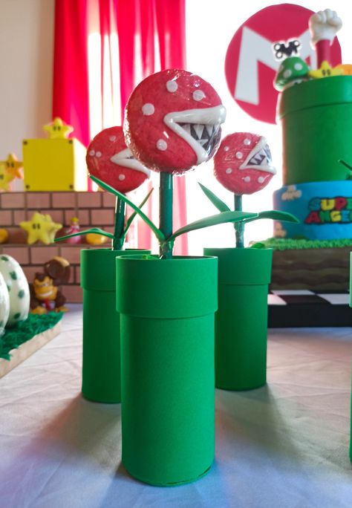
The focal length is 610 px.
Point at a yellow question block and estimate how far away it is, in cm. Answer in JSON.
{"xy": [54, 165], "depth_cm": 82.9}
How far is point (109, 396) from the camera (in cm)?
43.9
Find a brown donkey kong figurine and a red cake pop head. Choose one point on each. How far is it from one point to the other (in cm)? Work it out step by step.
Brown donkey kong figurine: pixel (50, 287), depth ≈ 70.4 cm
Red cake pop head: pixel (174, 121), depth ≈ 35.3 cm
Difference across the image ≈ 18.3 cm
Depth difference = 70.4 − 35.3 = 35.1 cm
Distance = √(difference across the image² + depth difference²) = √(18.3² + 35.1²) = 39.6 cm
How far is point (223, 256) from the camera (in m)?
0.452
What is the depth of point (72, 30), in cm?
109.5
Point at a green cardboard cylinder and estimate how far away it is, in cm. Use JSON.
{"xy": [167, 368], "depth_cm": 35.5}
